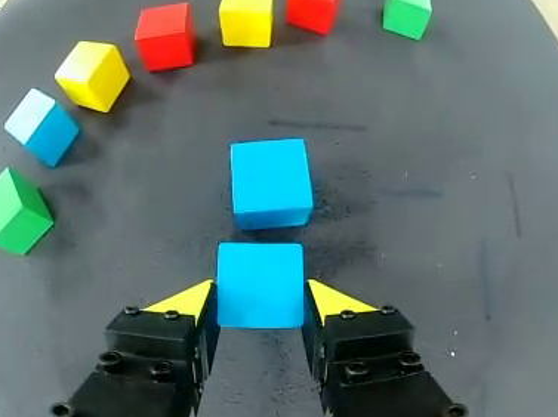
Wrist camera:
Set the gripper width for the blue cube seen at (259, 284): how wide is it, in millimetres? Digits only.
28
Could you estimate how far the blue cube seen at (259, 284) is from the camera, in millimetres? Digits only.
97
